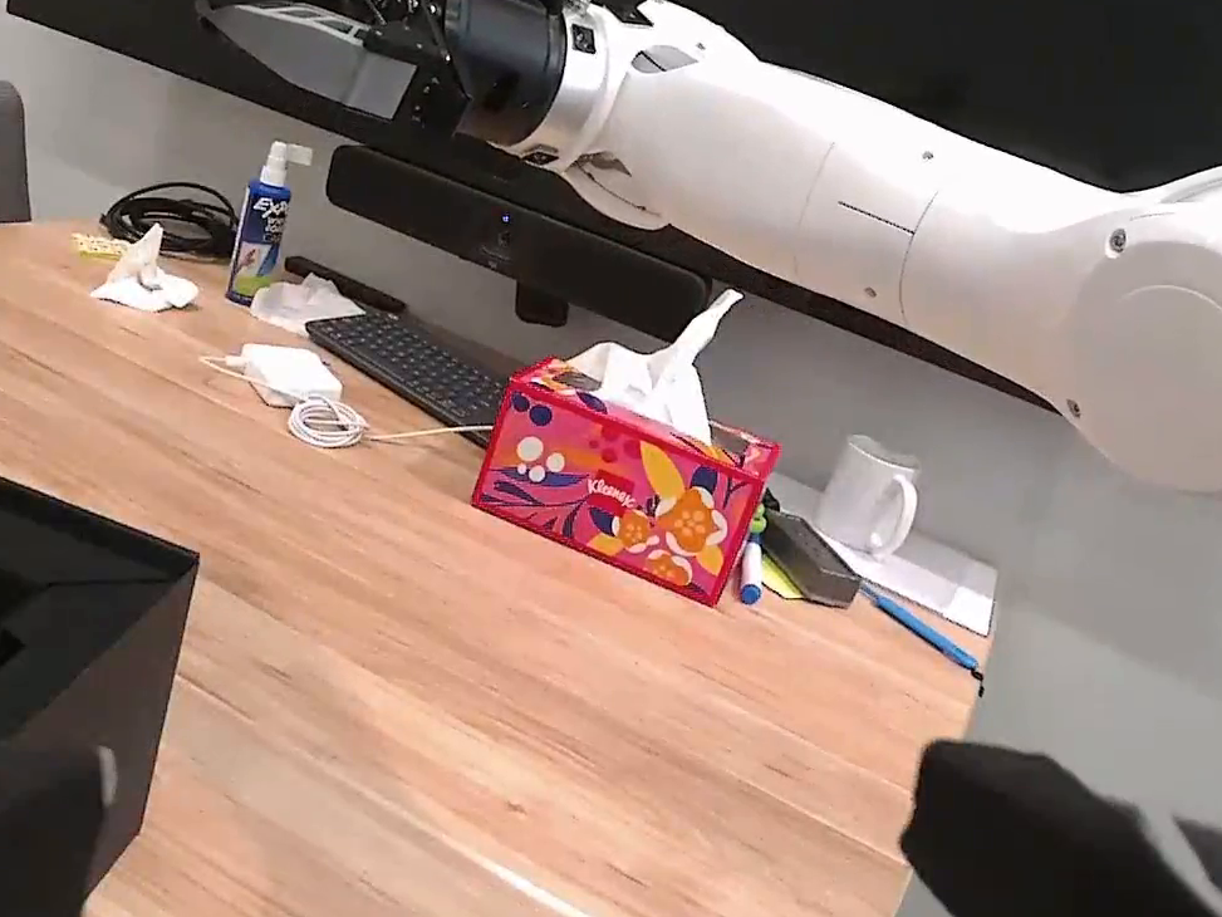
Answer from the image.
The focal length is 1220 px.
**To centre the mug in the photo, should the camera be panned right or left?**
right

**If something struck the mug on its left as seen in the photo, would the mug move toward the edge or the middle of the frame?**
the edge

